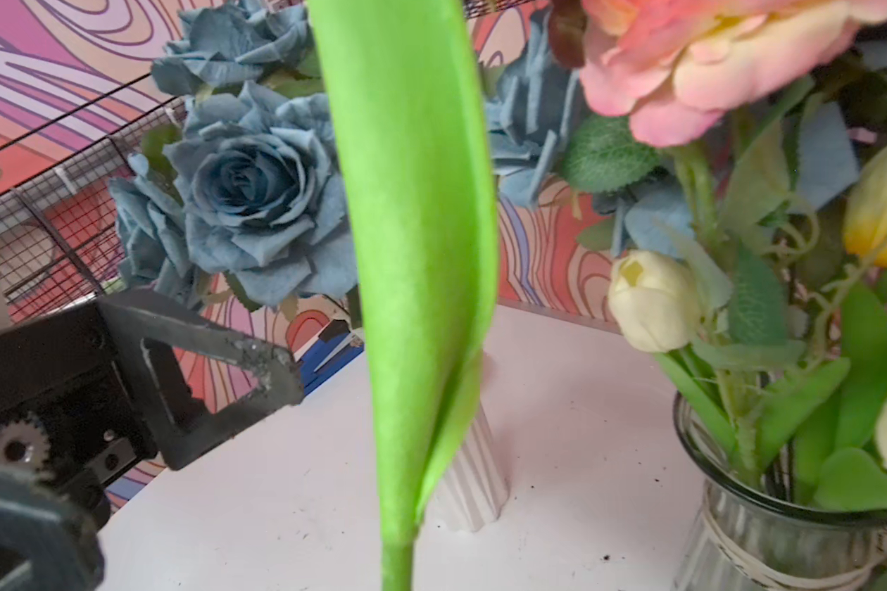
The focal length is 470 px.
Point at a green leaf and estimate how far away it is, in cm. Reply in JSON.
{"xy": [609, 160], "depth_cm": 17.5}
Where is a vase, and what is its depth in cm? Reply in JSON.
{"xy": [778, 561], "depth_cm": 23.3}
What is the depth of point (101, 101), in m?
0.599
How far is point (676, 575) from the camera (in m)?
0.366
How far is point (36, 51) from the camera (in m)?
0.550
